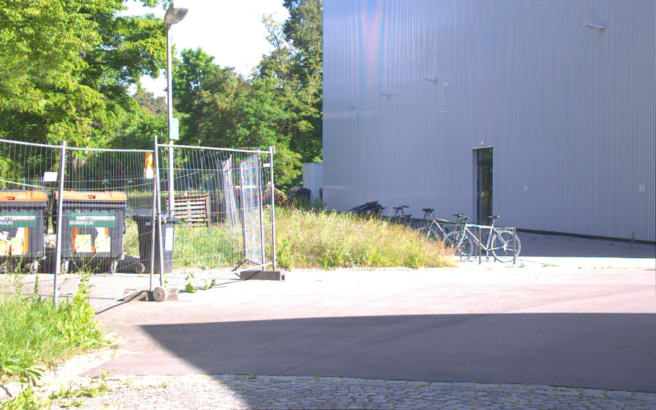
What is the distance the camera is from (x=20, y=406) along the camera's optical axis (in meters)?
7.85

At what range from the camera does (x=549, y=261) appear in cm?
2422

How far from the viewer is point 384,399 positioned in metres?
8.16

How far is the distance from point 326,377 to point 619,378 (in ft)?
7.51

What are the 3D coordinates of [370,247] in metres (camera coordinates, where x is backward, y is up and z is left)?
(-22.34, -0.88, -0.85)

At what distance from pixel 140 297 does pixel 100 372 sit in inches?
218

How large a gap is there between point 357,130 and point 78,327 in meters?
55.3

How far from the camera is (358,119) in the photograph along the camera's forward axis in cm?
6581

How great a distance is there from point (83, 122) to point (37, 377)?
50.7 metres

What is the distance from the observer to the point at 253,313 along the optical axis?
542 inches

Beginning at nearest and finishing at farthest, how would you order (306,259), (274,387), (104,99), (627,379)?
(274,387), (627,379), (306,259), (104,99)

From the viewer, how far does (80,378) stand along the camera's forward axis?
947 cm

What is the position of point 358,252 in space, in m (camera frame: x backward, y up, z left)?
(-22.10, -0.97, -0.62)

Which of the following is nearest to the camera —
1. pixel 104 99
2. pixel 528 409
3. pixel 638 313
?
pixel 528 409

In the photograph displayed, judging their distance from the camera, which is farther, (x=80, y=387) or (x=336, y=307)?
(x=336, y=307)

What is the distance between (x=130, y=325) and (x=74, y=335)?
228cm

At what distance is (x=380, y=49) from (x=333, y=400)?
53.1 m

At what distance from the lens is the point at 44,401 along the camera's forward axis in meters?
8.38

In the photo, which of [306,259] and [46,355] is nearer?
[46,355]

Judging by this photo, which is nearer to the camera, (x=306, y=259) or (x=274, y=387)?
(x=274, y=387)

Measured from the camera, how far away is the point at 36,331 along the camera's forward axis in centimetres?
1005

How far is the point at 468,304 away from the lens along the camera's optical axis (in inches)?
573

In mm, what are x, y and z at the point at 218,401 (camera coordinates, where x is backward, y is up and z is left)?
(-8176, -1391, 750)
